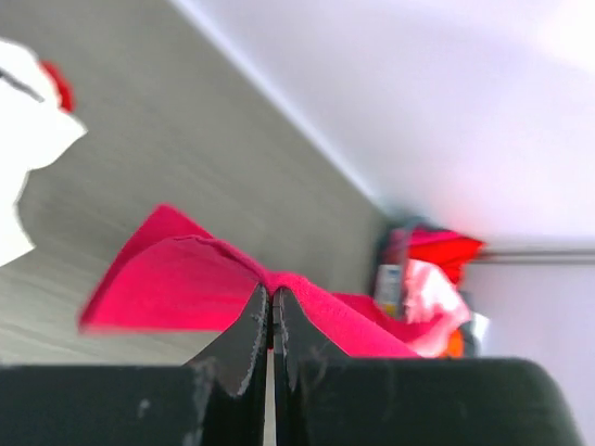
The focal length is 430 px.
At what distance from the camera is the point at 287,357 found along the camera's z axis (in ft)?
0.269

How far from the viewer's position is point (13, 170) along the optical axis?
1.310ft

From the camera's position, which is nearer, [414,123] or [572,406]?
[414,123]

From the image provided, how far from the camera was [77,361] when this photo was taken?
1.534ft

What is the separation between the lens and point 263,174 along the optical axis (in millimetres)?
704

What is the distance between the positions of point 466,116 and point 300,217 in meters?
0.314

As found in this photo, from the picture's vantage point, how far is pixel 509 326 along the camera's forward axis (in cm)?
94.0

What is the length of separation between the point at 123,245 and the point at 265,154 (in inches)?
11.33

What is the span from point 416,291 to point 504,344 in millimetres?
244

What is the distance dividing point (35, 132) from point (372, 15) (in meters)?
0.422

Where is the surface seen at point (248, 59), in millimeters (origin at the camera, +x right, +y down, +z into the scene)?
(-78, -259, 678)

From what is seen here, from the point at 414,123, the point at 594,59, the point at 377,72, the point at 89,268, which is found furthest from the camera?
the point at 414,123

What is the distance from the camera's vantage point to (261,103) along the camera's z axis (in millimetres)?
711

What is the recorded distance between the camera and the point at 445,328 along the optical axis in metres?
0.892

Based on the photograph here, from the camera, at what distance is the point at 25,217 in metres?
0.440

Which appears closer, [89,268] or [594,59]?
[89,268]

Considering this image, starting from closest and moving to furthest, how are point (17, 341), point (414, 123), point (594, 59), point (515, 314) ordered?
point (17, 341) < point (594, 59) < point (414, 123) < point (515, 314)

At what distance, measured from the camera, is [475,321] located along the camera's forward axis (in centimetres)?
95.5

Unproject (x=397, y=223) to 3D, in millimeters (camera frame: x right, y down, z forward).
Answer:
(231, 0, 994)

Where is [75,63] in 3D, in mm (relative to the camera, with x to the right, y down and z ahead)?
(-259, -186, 490)

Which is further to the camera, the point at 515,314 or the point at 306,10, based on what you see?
the point at 515,314

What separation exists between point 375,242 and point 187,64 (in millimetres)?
540

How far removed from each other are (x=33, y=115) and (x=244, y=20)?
33.1 centimetres
